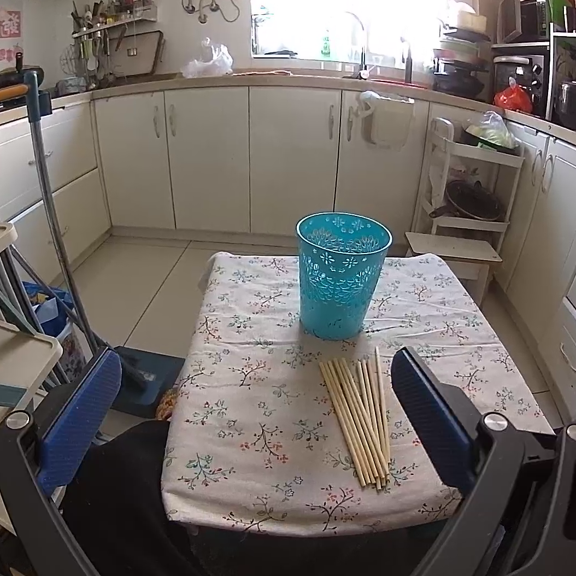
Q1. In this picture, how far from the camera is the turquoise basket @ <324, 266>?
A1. 428 mm

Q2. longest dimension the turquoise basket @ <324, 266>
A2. 194 mm

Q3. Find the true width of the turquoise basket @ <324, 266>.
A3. 111 mm

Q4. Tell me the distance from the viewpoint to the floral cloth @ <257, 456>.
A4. 326 mm

